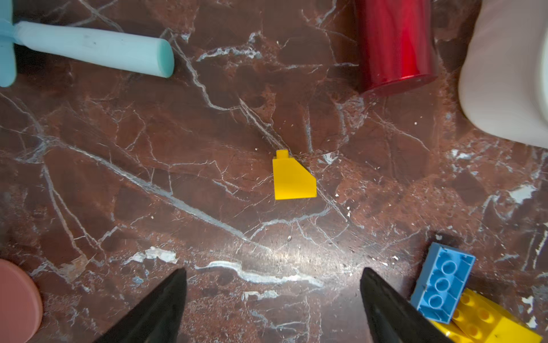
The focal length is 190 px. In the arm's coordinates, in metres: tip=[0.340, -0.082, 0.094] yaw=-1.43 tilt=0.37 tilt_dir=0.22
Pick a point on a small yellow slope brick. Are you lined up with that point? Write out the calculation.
Small yellow slope brick: at (292, 179)
Where the gripper would land: (273, 219)
Offset right in the image ≈ 0.015 m
Offset up in the image ≈ 0.039 m
Image right, in the arm's axes = (cos(yaw), sin(yaw)) = (cos(-1.43), sin(-1.43)) = (0.140, -0.990)
Image up, in the arm's axes = (-sin(yaw), cos(yaw)) = (0.990, 0.140)
Move = offset right × image right + offset up × image up = 0.015 × (0.140, -0.990) + 0.039 × (0.990, 0.140) = (0.041, -0.009) m
Target = tip + move = (0.340, -0.082) + (0.041, -0.009) = (0.381, -0.091) m
Length of the move = √(0.041² + (-0.009)²) = 0.042 m
Lined up (within 0.02 m)? 0.042 ≥ 0.02, so no
